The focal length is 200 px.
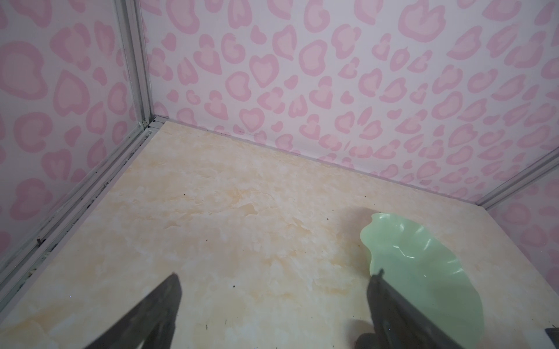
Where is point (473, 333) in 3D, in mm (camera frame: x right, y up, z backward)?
(319, -237, -310)

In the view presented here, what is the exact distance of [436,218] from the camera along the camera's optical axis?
0.586 meters

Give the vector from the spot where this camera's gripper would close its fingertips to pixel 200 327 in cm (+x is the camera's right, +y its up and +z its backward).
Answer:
(-9.9, -14.9, -17.7)

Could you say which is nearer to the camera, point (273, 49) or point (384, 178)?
point (273, 49)

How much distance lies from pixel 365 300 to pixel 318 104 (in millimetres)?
437

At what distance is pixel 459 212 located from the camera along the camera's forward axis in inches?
25.32

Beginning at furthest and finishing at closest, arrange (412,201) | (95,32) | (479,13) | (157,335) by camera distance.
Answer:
(412,201) > (479,13) > (95,32) > (157,335)

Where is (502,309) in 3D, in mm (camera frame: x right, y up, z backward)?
(510, -281, -433)

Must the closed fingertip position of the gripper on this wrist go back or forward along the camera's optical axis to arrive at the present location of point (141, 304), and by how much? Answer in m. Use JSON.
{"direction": "back", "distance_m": 0.020}

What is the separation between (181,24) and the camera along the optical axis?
436 mm

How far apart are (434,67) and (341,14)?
262 mm

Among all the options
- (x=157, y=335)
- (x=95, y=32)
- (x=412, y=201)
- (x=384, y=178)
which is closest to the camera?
(x=157, y=335)

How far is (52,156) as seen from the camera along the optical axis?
33.8 centimetres

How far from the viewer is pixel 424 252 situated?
0.431m

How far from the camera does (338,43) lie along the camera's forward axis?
44.7 cm

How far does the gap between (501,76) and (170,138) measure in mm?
829

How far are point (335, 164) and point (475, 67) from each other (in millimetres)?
393

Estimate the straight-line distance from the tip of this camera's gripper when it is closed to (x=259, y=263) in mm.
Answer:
279

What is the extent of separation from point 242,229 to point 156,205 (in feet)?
0.556

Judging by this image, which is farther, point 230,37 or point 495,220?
point 495,220

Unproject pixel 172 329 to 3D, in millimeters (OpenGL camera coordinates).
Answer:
(-44, -65, -87)

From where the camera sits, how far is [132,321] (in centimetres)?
6.6

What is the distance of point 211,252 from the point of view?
34.2cm

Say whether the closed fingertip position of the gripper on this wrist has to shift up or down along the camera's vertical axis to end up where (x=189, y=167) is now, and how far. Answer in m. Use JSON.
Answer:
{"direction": "up", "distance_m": 0.065}

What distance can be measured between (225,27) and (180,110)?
9.65 inches

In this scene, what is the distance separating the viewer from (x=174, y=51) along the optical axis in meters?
0.471

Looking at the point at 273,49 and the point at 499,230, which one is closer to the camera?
the point at 273,49
